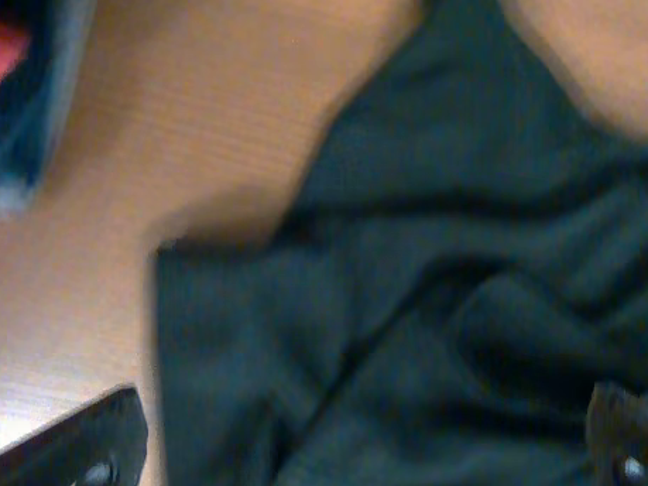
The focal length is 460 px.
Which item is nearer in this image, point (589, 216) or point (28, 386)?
point (589, 216)

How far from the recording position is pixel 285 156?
27.9 centimetres

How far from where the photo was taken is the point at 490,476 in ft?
0.88

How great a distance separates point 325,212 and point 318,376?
0.325 feet

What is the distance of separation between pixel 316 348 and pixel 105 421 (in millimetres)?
199

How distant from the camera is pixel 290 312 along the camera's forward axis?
0.913ft

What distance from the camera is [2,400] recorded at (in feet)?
0.95

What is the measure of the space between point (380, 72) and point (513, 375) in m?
0.20

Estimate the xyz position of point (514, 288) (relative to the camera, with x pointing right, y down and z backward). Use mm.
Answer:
(116, 28, -267)

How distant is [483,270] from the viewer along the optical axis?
271 millimetres

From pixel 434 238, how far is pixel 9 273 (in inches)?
9.93

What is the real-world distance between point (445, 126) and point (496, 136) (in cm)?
3.2

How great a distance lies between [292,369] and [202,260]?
0.277 feet

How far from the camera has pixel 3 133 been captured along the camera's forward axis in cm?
25.2

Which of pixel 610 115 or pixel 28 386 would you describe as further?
pixel 28 386

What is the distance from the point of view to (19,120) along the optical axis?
255 millimetres

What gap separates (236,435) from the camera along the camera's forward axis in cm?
28.2

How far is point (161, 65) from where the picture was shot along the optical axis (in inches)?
11.06

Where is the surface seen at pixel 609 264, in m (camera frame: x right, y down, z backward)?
(0.176, 0.014, -0.265)

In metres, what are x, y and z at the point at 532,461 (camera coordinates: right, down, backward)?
(0.126, 0.132, -0.262)
